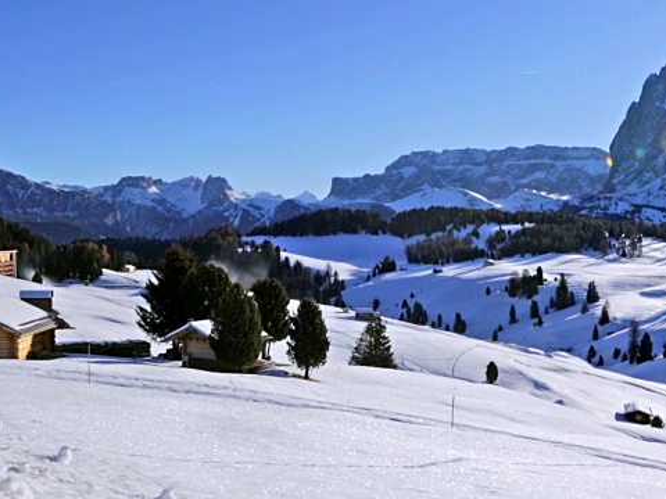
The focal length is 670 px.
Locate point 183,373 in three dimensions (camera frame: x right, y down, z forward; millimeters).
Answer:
(-7501, 6256, 33985)

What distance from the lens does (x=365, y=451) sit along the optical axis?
1891cm

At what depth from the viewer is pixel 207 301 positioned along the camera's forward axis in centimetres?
5055

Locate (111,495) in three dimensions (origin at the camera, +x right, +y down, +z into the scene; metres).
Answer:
(-3.84, 4.27, 11.73)

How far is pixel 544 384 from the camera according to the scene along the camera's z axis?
73.3 metres

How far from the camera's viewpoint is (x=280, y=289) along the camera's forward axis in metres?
55.7

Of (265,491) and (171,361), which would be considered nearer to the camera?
(265,491)

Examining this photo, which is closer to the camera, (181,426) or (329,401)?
(181,426)

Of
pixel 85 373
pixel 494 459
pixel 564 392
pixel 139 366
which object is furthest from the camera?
pixel 564 392

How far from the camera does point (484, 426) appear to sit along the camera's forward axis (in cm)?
2976

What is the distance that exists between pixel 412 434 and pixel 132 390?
1058 centimetres

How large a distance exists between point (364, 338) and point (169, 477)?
2273 inches

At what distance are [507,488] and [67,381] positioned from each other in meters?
17.1

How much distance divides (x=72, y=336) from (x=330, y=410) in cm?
4158

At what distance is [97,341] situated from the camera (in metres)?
57.7

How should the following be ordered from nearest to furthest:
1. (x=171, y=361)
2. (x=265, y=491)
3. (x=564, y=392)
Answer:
(x=265, y=491) < (x=171, y=361) < (x=564, y=392)

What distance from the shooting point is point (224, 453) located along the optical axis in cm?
1629

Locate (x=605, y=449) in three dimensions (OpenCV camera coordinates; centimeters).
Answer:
(1112, 818, 2731)

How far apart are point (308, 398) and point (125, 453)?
16003 mm

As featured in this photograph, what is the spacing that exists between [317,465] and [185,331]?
29341 millimetres

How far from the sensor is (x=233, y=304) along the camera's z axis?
41435mm

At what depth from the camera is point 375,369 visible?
55.0 meters

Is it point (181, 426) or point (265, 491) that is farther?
point (181, 426)
